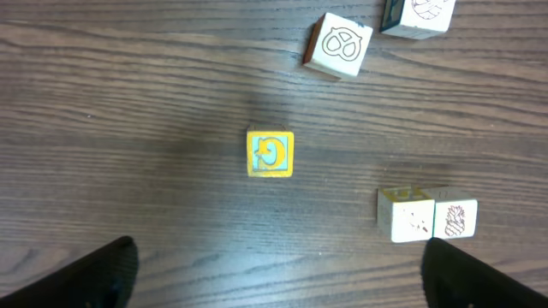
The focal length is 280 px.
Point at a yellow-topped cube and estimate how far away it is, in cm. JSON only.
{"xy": [271, 139], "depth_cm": 17.2}
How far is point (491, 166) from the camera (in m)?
0.222
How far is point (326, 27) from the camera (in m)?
0.161
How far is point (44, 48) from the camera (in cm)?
18.1
